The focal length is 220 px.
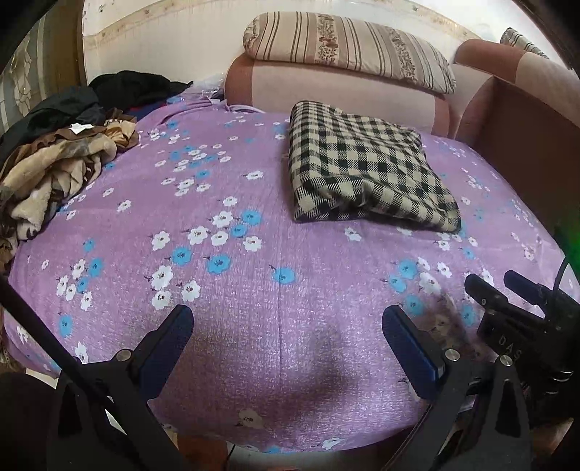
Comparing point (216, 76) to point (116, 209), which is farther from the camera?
point (216, 76)

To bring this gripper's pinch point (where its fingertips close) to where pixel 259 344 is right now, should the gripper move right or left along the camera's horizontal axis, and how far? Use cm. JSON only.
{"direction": "left", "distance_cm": 2.1}

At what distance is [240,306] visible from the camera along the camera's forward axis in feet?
0.557

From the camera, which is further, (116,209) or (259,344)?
(116,209)

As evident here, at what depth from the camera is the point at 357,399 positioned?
0.413ft

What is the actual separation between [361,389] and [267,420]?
2.78 inches

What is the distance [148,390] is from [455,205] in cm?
35.9

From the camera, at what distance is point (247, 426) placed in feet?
0.367

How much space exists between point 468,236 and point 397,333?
0.265 m

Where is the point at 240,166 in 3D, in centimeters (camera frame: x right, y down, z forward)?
(-7.5, -11.8, 33.1)

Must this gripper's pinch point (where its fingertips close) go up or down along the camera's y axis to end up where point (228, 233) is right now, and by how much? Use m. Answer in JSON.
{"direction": "up", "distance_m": 0.044}

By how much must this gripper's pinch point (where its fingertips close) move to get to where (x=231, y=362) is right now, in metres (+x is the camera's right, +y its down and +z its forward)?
(-0.041, 0.052, 0.010)

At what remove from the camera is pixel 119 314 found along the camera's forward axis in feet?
0.491

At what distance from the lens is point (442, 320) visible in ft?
0.530

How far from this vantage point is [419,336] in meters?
0.076

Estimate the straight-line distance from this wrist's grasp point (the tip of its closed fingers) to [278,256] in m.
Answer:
0.081

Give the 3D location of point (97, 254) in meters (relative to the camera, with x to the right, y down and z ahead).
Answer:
(-0.222, 0.014, 0.189)

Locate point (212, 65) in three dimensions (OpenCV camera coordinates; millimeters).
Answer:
(-321, -754, 688)

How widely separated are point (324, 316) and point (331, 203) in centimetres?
11.7

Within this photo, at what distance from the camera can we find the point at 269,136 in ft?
1.402

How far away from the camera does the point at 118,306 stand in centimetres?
15.5

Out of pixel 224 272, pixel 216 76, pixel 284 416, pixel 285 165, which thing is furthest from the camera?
pixel 216 76

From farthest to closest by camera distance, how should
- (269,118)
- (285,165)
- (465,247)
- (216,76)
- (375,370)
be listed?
1. (216,76)
2. (269,118)
3. (285,165)
4. (465,247)
5. (375,370)

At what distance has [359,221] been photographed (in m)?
0.253

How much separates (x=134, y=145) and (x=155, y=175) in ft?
0.710

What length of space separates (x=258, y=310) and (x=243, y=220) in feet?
0.361

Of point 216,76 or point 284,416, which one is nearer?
point 284,416
